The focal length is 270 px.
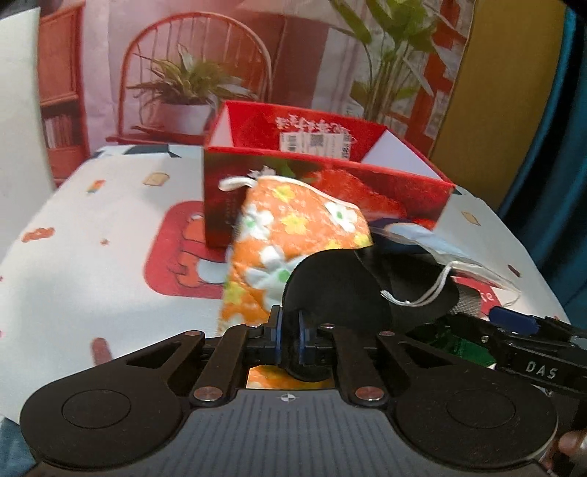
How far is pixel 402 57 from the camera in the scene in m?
0.567

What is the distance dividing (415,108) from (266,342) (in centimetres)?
82.0

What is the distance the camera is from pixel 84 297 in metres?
0.237

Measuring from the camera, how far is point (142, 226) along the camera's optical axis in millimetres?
338

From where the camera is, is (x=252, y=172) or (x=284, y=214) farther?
(x=252, y=172)

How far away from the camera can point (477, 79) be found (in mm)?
559

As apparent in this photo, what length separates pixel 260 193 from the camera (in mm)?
237

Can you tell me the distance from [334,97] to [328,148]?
0.281 meters

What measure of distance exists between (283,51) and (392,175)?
1.693 ft

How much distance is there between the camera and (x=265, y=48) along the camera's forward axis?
55.7 centimetres

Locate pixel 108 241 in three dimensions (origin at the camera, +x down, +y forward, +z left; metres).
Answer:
(-0.006, 0.306, 0.238)

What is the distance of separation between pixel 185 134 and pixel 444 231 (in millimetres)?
682

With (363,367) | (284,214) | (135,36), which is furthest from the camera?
(135,36)

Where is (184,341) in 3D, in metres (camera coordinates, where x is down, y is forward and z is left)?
(0.032, 0.084, 0.035)

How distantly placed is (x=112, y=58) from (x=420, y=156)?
80.0cm

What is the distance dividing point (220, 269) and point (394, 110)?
67.8cm

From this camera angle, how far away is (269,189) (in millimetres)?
240

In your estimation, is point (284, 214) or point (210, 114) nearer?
point (284, 214)

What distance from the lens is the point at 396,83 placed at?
624 millimetres

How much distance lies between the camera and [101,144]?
0.661 m

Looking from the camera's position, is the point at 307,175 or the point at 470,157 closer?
the point at 307,175

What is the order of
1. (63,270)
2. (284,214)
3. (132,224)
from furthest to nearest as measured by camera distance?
(132,224) > (63,270) > (284,214)

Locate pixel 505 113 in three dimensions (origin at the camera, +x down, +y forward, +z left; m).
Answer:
(-0.406, 0.566, -0.662)
